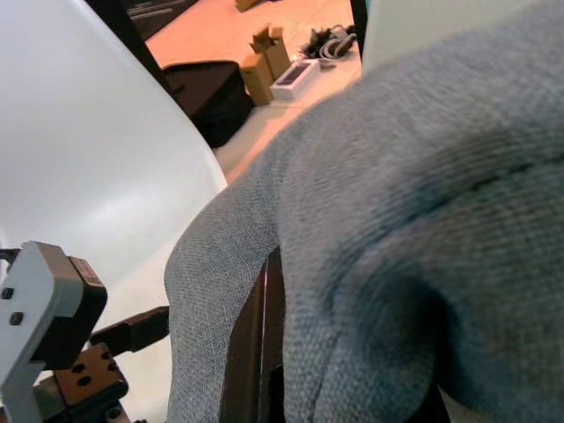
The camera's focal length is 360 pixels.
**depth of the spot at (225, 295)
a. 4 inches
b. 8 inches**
a. 4 inches

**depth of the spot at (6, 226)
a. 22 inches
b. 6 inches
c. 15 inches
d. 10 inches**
a. 22 inches

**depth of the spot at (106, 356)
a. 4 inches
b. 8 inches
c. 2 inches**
b. 8 inches

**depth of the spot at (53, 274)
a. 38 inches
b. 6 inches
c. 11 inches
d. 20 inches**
b. 6 inches

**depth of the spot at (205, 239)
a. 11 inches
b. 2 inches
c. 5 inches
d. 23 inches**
c. 5 inches

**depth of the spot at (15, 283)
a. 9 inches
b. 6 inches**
b. 6 inches

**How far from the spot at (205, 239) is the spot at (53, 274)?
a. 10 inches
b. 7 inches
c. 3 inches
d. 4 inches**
c. 3 inches

